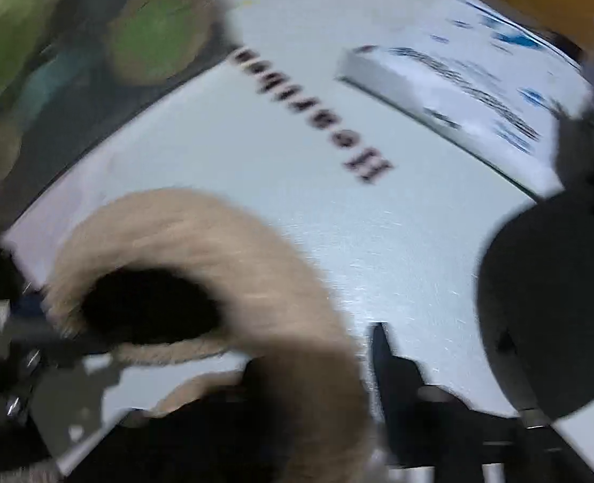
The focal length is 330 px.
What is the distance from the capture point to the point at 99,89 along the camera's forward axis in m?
0.217

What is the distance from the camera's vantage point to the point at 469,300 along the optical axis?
8.10 inches

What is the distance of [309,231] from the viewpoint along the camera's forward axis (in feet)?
0.774

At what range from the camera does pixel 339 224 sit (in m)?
0.236

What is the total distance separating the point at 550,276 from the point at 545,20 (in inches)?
37.95

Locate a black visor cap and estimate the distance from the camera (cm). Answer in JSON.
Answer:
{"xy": [580, 308], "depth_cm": 16.9}

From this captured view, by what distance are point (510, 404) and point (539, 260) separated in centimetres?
10.8

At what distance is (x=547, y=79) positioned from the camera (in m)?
0.268

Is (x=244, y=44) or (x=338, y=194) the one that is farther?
(x=244, y=44)

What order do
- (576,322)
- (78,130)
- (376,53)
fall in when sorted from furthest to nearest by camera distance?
(376,53) > (78,130) > (576,322)

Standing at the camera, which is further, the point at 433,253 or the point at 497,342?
the point at 433,253

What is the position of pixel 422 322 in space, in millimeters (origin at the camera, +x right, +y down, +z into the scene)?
(82, 54, 204)

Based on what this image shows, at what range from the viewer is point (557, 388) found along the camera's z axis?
0.157 metres

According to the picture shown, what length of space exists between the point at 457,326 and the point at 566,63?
1.296 feet

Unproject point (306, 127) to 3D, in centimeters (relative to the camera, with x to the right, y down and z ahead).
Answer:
(0.6, -9.8, 27.1)

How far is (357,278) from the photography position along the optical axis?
8.65 inches

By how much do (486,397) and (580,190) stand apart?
0.624 feet

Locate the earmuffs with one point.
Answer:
[276,266]

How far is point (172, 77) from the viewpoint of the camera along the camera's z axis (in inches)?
10.32
